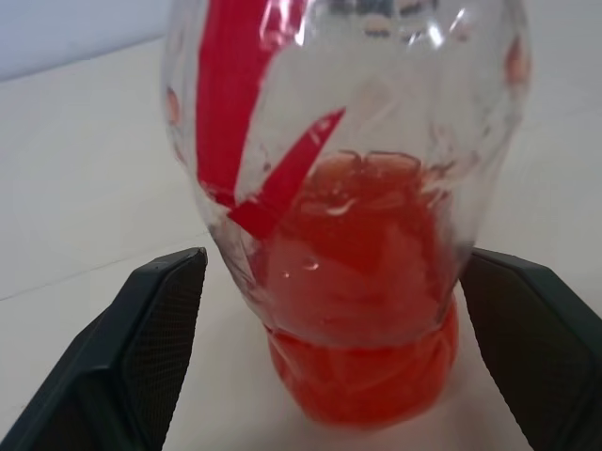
What's the spatial distance between the surface at column 514, row 272 and the surface at column 494, row 356? Report lengths in centimeters. Number only.
=> 2.0
Range to the surface at column 507, row 288? Report lengths in centimeters. Number only.
=> 7.6
What's the camera depth reading for the surface at column 128, row 323? Report lengths in centimeters. Number only.
=> 6.2
